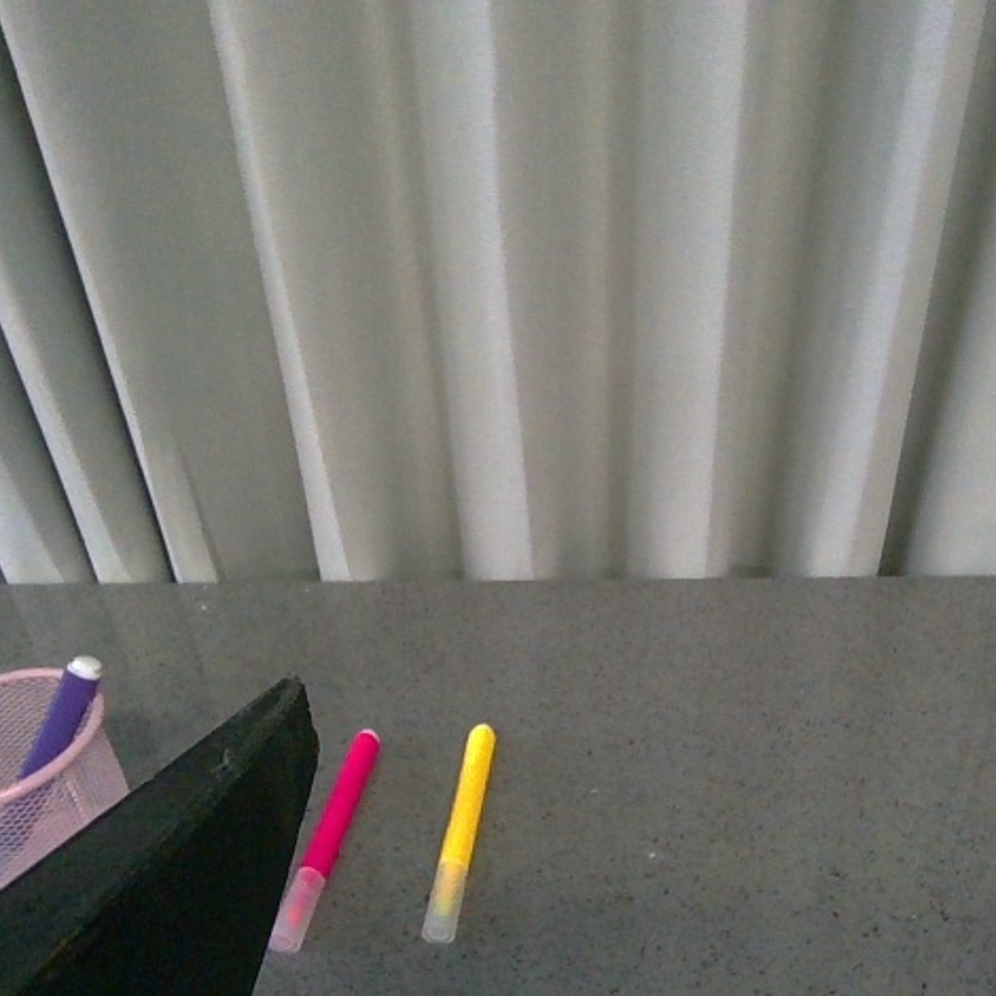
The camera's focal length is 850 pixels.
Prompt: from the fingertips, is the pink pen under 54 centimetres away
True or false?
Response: True

